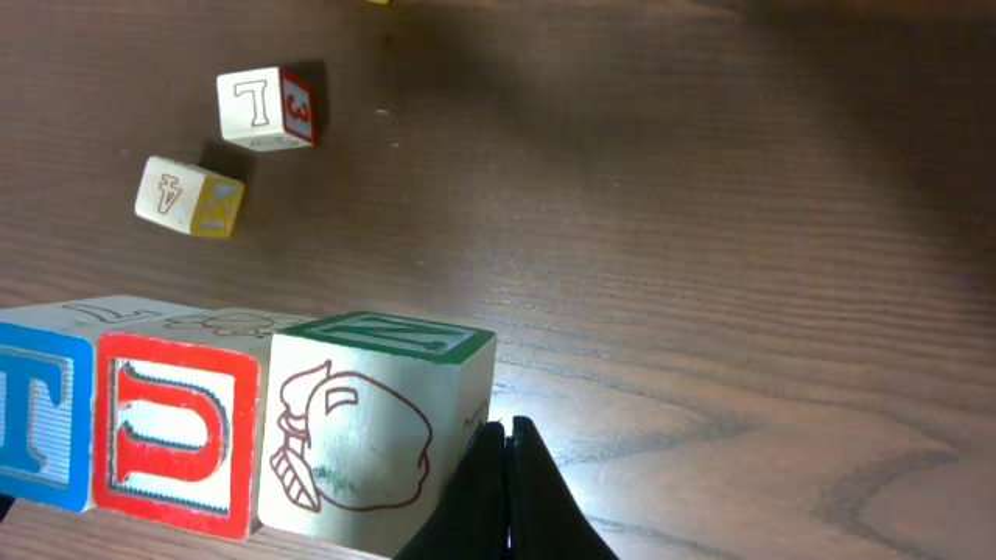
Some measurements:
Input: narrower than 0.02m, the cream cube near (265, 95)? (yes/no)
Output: No
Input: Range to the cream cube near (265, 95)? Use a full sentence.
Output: The estimated depth of the cream cube near (265, 95) from the camera is 0.219m.
